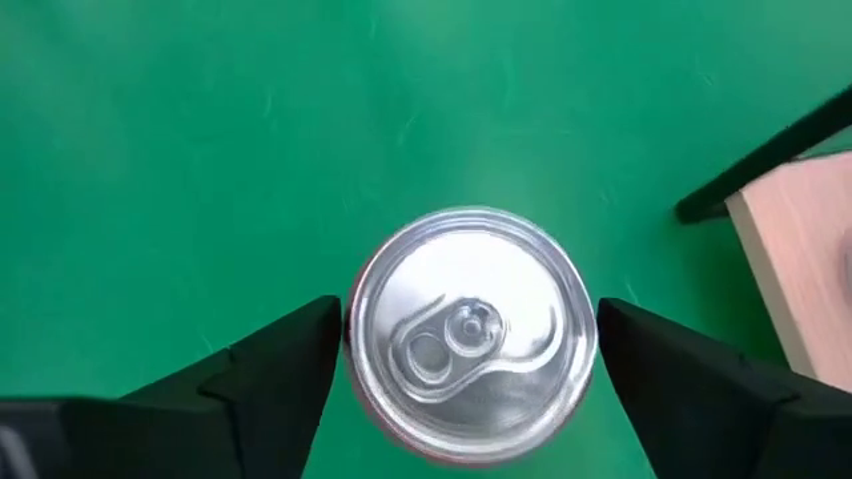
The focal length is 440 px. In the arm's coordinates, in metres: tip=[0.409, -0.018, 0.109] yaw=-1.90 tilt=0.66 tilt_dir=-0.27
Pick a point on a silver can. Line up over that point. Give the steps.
Silver can: pixel (471, 331)
Where the gripper would land: (471, 315)
Gap right in the picture ≈ -0.001 m
Gap up in the picture ≈ -0.004 m
Picture right, in the arm's axes = (cos(yaw), sin(yaw)) = (cos(-1.90), sin(-1.90)) = (-0.323, -0.946)
Picture up, in the arm's axes = (-sin(yaw), cos(yaw)) = (0.946, -0.323)
Move = gap right * picture right + gap up * picture up = -0.001 * (-0.323, -0.946) + (-0.004) * (0.946, -0.323) = (-0.003, 0.002) m
Target = tip + move = (0.409, -0.018) + (-0.003, 0.002) = (0.406, -0.016) m
Length of the move = sqrt((-0.003)^2 + 0.002^2) = 0.004 m
Lined up before the move (within 0.02 m)? 0.004 < 0.02, so yes
